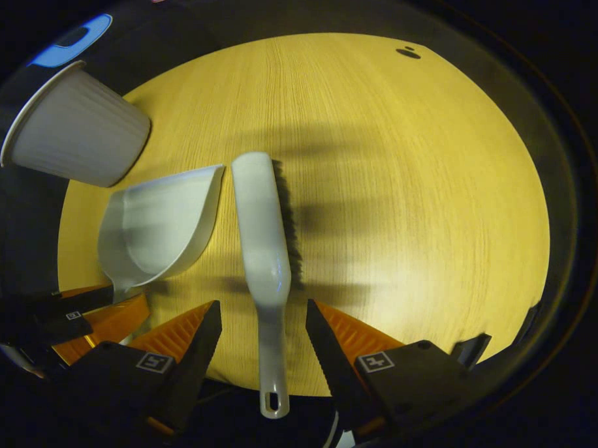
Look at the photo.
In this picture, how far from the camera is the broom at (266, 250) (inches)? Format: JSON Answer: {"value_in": 6.2}
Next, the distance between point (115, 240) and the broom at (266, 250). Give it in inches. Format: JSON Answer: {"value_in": 9.3}
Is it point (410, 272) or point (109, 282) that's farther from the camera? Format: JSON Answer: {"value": "point (109, 282)"}
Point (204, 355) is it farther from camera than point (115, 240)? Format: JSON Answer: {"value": false}
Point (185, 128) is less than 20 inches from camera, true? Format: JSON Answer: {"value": true}
